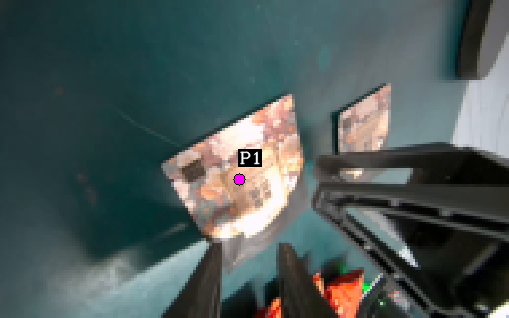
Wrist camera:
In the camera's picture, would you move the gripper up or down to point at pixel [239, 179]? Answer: up
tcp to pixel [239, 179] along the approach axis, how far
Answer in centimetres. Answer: 2.3
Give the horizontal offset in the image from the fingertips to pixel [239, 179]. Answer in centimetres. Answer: 0.7 left
